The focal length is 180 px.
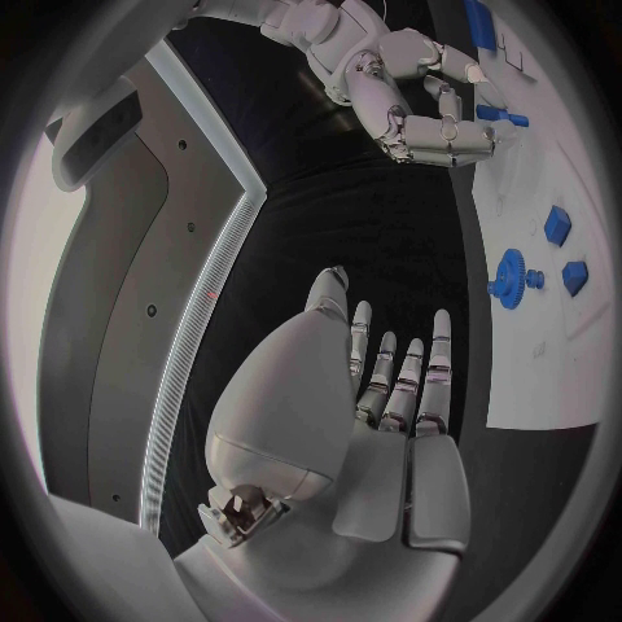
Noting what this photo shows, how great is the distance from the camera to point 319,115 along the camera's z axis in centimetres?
80.0

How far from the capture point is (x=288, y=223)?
1088 mm

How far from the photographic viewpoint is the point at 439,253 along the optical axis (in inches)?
21.96

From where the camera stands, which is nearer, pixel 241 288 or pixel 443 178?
pixel 443 178

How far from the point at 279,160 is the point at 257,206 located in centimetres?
39.4

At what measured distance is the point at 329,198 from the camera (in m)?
0.975

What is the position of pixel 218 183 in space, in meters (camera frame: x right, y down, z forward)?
(-0.738, -0.804, 1.118)

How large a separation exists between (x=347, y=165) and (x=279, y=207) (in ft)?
1.837

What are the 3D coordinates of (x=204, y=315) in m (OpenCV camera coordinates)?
(-0.782, 0.016, 1.127)

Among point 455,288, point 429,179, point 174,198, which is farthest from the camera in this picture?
point 174,198

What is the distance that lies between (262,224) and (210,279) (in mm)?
509

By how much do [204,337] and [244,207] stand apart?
2.880ft

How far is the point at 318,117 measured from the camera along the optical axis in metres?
0.809

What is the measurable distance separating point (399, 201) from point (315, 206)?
50.3 cm

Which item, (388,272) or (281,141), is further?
(281,141)

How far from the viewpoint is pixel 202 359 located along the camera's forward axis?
1033 millimetres

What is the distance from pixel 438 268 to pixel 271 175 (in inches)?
54.47

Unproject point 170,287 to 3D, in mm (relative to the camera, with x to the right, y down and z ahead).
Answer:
(-986, -142, 980)

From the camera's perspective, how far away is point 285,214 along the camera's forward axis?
1152mm

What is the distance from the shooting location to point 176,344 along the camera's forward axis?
1.010 metres

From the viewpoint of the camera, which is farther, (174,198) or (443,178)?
(174,198)

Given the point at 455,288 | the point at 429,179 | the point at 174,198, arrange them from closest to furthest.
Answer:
the point at 455,288 < the point at 429,179 < the point at 174,198

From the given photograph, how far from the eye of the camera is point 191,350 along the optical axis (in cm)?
106.5
